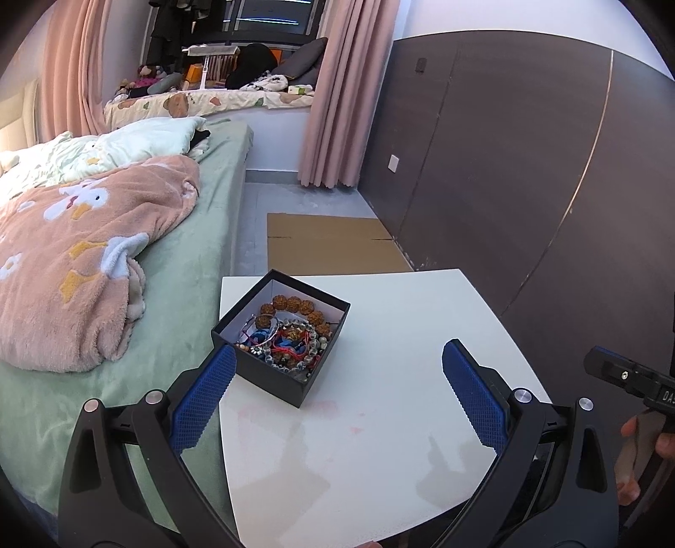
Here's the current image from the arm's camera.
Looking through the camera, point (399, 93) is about 126.3 centimeters away.
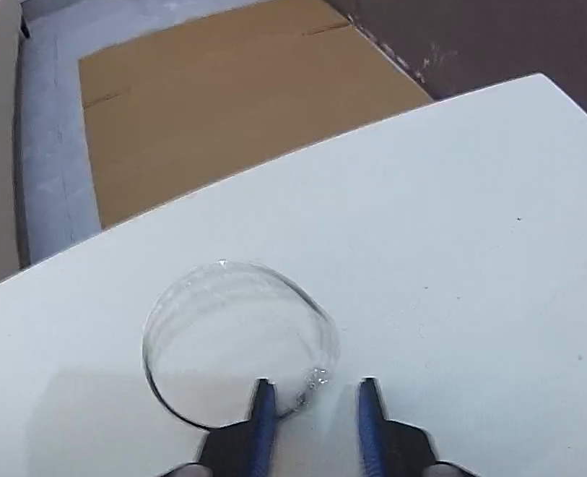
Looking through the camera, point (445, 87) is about 82.4 centimeters away.
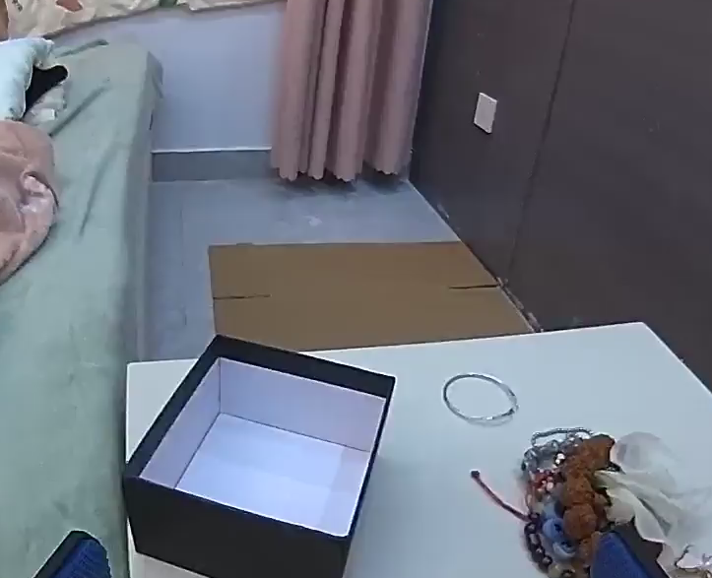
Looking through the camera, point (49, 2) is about 143.5 centimeters away.
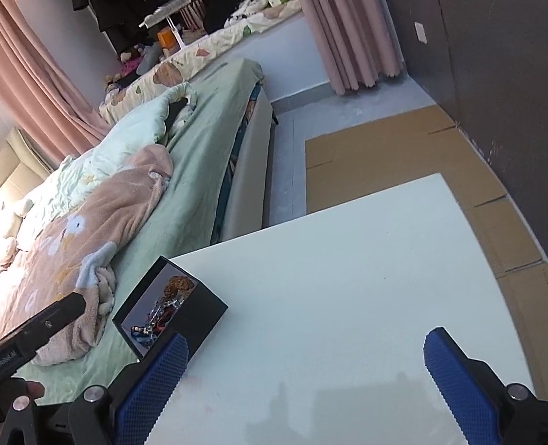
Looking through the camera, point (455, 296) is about 23.2 centimeters away.
